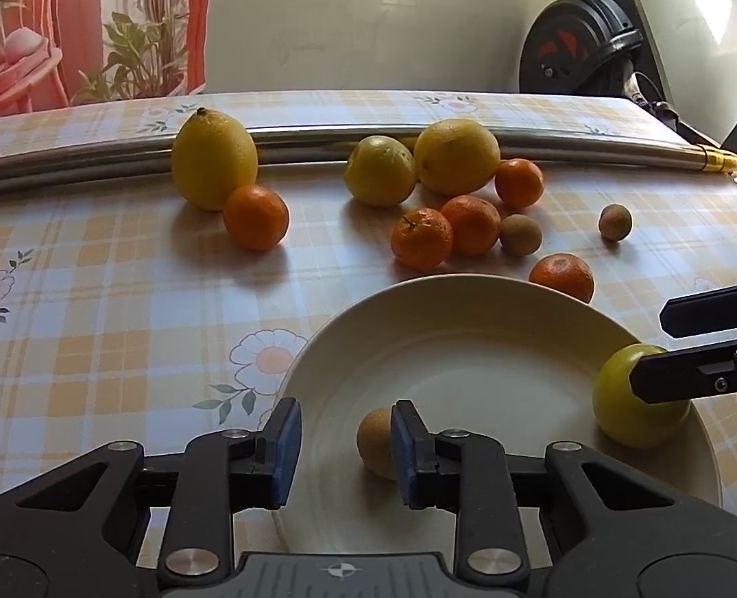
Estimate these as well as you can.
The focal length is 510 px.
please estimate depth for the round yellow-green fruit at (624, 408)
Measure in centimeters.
Close to 19.5 cm.
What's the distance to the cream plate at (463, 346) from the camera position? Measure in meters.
Looks like 0.245 m.
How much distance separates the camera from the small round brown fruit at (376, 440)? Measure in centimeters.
About 17.9 cm.
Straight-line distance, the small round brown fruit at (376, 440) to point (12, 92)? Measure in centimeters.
They're about 74.4 cm apart.
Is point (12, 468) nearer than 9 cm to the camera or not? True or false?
False
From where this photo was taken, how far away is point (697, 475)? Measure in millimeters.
Roughly 185 mm.
